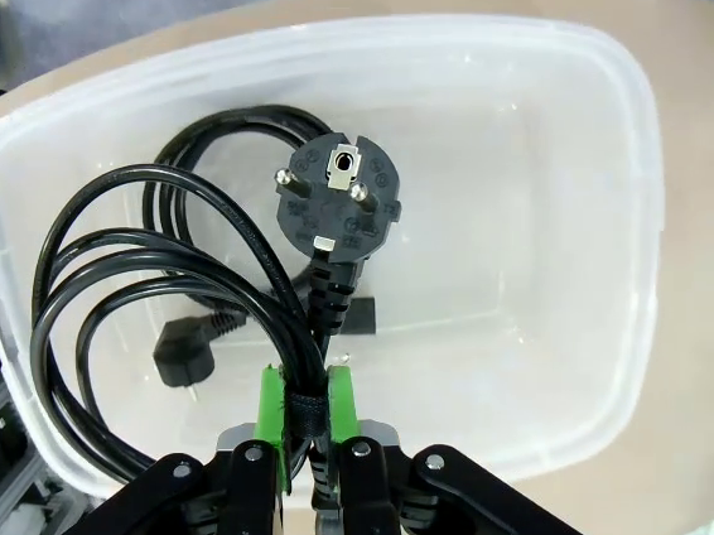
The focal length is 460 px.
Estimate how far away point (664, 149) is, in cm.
25.4
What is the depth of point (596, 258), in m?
0.209
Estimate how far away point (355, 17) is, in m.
0.250
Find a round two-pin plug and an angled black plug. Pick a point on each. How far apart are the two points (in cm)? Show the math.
Round two-pin plug: pixel (337, 202), depth ≈ 12.1 cm
Angled black plug: pixel (186, 353), depth ≈ 27.0 cm
Difference in the image plane ≈ 10.6 cm
Depth difference = 27.0 − 12.1 = 14.9 cm
Total distance = √(difference in the image plane² + depth difference²) = √(10.6² + 14.9²) = 18.3 cm
